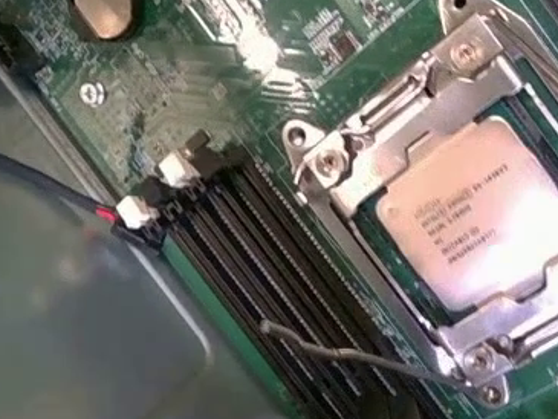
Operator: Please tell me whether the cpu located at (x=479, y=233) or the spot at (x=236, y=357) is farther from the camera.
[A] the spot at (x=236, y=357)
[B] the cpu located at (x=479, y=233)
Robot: [A]
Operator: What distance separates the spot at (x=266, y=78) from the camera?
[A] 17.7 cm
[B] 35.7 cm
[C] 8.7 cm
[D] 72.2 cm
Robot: [A]
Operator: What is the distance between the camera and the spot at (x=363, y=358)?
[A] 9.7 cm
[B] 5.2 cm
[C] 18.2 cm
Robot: [C]
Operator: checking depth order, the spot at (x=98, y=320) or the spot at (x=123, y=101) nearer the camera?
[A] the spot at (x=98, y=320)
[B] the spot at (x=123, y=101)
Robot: [A]
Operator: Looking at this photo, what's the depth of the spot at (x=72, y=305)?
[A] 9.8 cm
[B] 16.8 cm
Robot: [B]
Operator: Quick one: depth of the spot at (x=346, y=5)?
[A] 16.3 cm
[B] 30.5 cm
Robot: [A]
